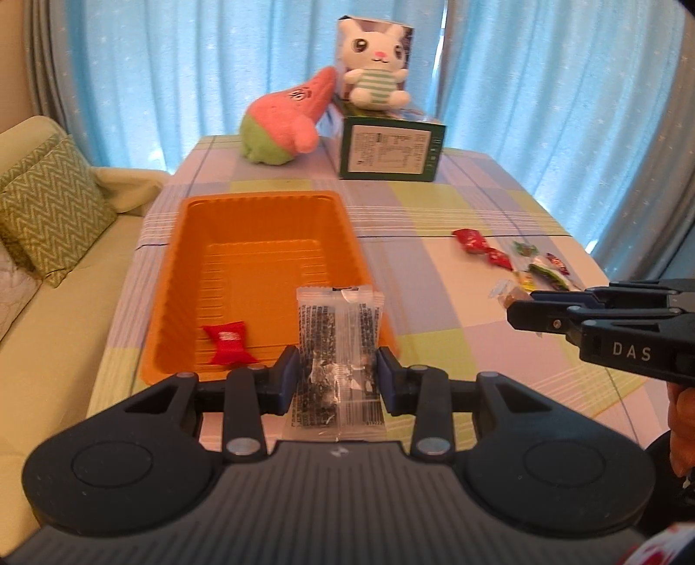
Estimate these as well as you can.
distance from camera to pixel (477,357): 345 millimetres
depth gap pixel (98,360) vs pixel (457,376): 314 millimetres
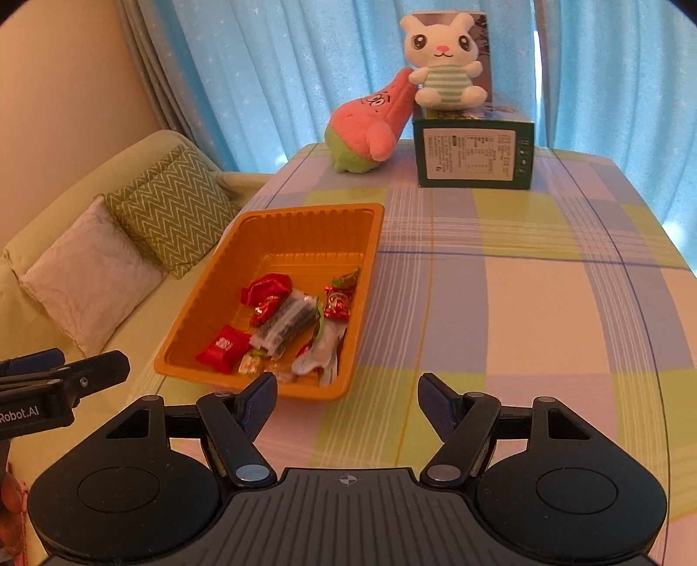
distance from camera to pixel (284,287): 397 millimetres
depth gap pixel (324,199) vs pixel (554,212): 133 millimetres
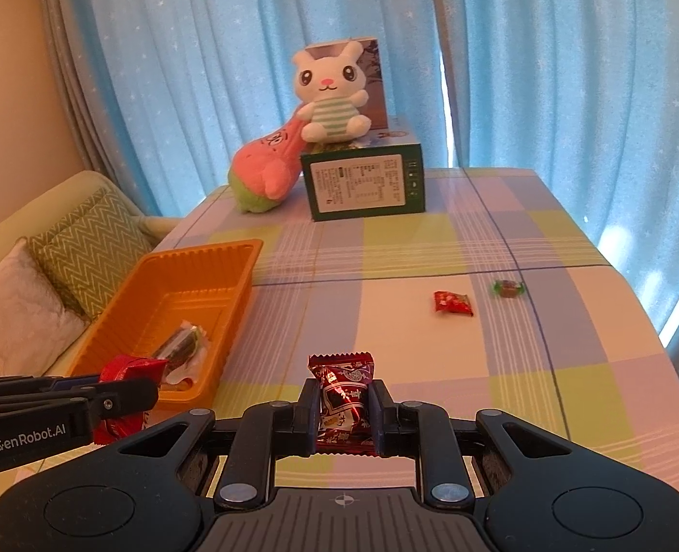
distance from camera to pixel (188,168): 1277 millimetres
depth gap pixel (223,6) vs pixel (419,398): 423 millimetres
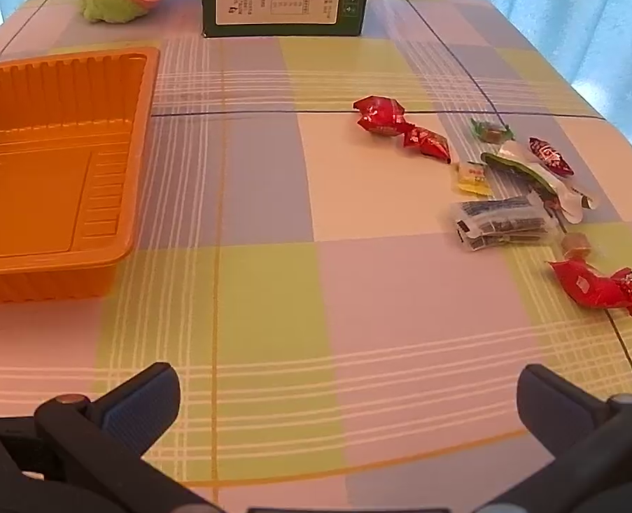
distance from camera to pixel (416,299): 363 millimetres
